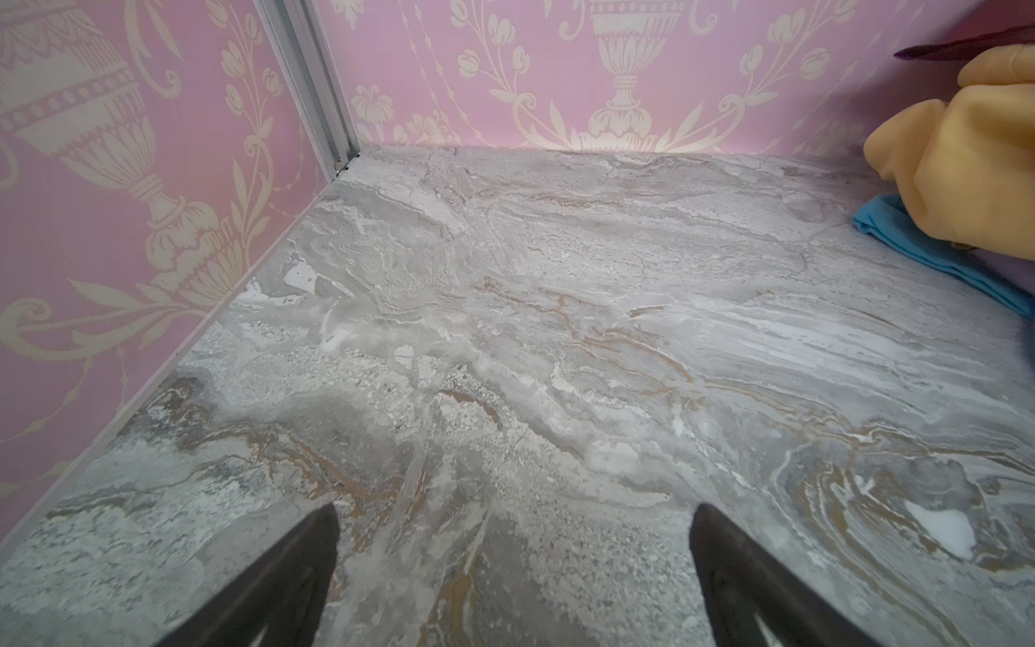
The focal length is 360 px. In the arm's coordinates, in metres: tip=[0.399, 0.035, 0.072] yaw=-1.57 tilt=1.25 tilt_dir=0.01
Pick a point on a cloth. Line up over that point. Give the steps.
Cloth: at (882, 219)
Spot straight below the gripper: (514, 582)
Error right in the image ~ 0.263 m
Error up in the image ~ 0.196 m
Image right, in the arm's axes = (cos(yaw), sin(yaw)) = (cos(-1.57), sin(-1.57)) = (0.001, -1.000)
Image up, in the arm's axes = (-sin(yaw), cos(yaw)) = (1.000, 0.001)
Move = error right * image right + error up * image up = 0.263 * (0.001, -1.000) + 0.196 * (1.000, 0.001) = (0.196, -0.263) m
Target = tip + move = (0.399, 0.035) + (0.196, -0.263) = (0.595, -0.228) m
Distance to move = sqrt(0.196**2 + (-0.263)**2) = 0.328 m
Lined up already (within 0.02 m)? 0.328 >= 0.02, so no
